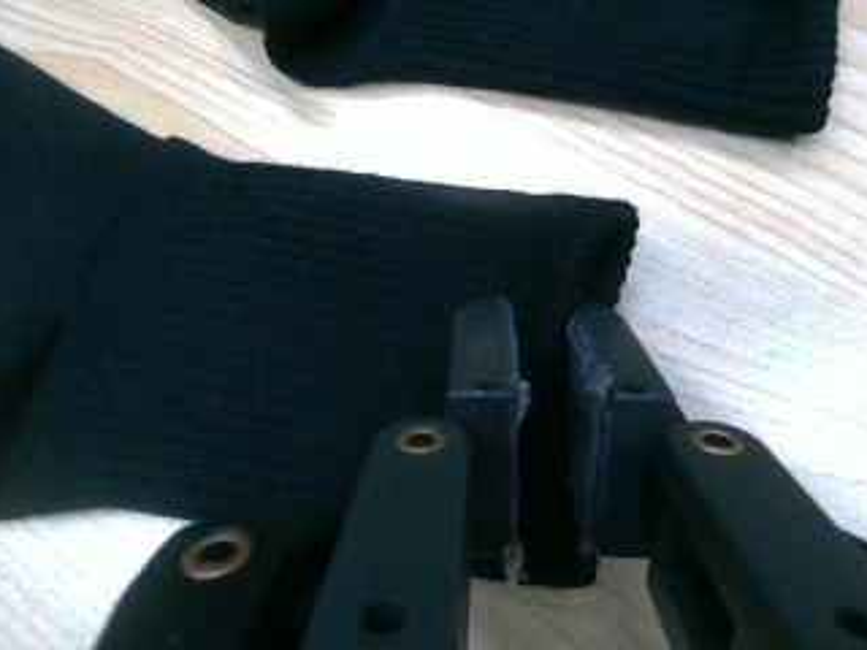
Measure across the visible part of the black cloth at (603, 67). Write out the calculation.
True span ≈ 12.8 cm
Edges: (277, 67), (833, 67)
Span in the image = 833 - 277 = 556 px
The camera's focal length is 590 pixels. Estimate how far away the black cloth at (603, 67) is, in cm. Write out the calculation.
Depth = focal length × true span / span in the image = 590 × 12.8 / 556 = 13.6 cm
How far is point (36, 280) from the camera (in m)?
0.112
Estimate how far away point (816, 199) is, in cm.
12.5
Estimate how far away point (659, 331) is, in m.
0.116
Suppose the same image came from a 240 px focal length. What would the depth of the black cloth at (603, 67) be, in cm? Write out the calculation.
Depth = focal length × true span / span in the image = 240 × 12.8 / 556 = 5.5 cm
